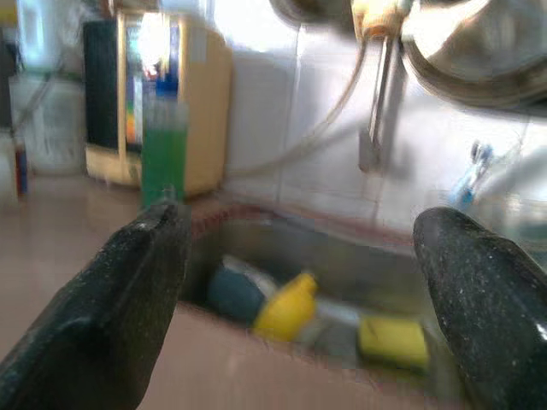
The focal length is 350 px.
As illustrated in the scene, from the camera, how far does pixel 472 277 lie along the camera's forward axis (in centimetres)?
7.3

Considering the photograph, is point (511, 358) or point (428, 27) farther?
point (428, 27)

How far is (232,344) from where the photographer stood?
26.0 cm

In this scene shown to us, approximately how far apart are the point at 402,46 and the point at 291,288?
0.415m

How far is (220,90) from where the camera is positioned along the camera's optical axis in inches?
24.67

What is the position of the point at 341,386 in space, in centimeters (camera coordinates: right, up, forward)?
(4.7, -12.7, 23.3)

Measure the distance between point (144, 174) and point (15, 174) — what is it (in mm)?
168

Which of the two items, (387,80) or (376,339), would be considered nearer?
(376,339)

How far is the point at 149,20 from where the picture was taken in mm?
519

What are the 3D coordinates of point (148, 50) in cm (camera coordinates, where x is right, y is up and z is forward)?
(-19.3, 23.2, 53.3)

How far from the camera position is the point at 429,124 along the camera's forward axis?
566 millimetres

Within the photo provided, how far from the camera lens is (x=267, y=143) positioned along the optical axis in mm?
680

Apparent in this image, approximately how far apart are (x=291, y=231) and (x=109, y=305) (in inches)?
21.37

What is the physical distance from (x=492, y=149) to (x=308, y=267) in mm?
329

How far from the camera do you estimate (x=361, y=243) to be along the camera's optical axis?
549 mm

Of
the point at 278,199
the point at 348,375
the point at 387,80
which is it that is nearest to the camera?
the point at 348,375

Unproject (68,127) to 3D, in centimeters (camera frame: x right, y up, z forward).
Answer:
(-40.0, 14.2, 67.2)

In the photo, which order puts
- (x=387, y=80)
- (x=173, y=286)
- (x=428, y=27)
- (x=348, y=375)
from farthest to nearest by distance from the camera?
(x=387, y=80) → (x=428, y=27) → (x=348, y=375) → (x=173, y=286)

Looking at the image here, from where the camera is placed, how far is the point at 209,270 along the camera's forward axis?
0.545 metres

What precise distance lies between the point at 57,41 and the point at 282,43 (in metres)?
0.418

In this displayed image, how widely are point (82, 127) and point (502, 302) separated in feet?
2.558

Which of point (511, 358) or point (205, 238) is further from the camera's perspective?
point (205, 238)

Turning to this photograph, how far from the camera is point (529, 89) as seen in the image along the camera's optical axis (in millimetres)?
459
